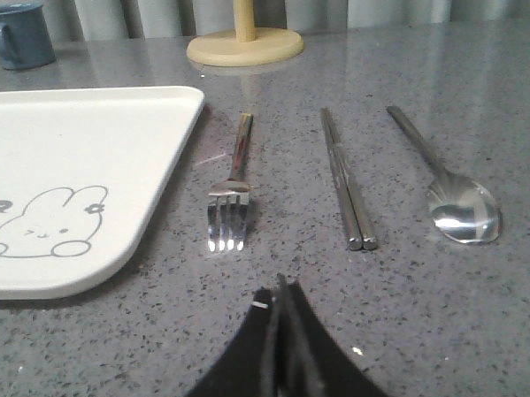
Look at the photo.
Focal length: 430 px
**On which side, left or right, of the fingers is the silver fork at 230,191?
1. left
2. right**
1

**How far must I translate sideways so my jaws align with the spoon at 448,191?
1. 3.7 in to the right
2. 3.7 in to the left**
1

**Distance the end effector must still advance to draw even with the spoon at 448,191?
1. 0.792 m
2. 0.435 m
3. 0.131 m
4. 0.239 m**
3

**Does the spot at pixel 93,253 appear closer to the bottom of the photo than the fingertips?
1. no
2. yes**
1

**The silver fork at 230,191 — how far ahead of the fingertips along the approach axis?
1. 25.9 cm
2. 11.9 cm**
2

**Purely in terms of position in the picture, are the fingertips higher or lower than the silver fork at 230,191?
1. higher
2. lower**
2

